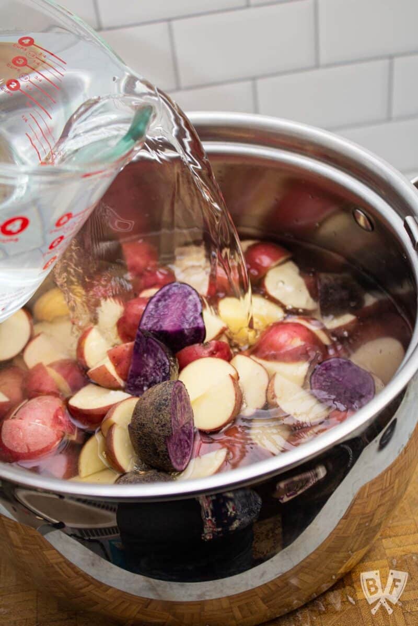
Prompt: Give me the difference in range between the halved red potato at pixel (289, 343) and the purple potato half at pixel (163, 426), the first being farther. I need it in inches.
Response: 3.9 inches

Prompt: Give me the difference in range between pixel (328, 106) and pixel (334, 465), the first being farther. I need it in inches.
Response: 12.8 inches

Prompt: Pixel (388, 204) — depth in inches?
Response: 23.1 inches

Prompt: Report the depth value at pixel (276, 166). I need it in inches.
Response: 25.1 inches

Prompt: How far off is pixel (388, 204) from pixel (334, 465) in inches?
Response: 7.3 inches

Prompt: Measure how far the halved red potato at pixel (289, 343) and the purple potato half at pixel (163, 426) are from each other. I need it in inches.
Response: 5.1 inches

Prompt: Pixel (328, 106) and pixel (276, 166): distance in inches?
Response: 7.0 inches

